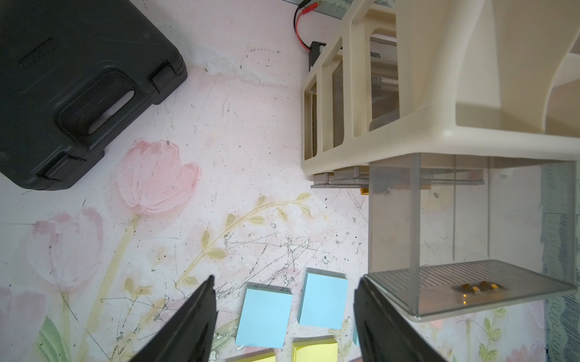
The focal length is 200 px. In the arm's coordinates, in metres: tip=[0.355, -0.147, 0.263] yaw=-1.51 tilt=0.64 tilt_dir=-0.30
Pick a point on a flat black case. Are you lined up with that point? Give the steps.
Flat black case: at (79, 88)
Where the gripper would land if lowered vertically: (248, 229)
Offset right in the image ~ -0.203 m
Offset up in the image ~ 0.166 m
Image right, in the arm's axes = (cos(yaw), sin(yaw)) = (cos(-1.51), sin(-1.51)) = (0.061, -0.998)
Image up, in the arm's axes = (-sin(yaw), cos(yaw)) = (0.998, 0.061)
Move = offset right * image right + offset up * image up = -0.203 * (0.061, -0.998) + 0.166 * (0.998, 0.061) = (0.153, 0.213) m
New position = tip + move = (0.355, -0.147) + (0.153, 0.213) = (0.508, 0.066) m
Distance to move = sqrt(0.153**2 + 0.213**2) = 0.262 m
Lined up (within 0.02 m)? 0.262 >= 0.02, so no
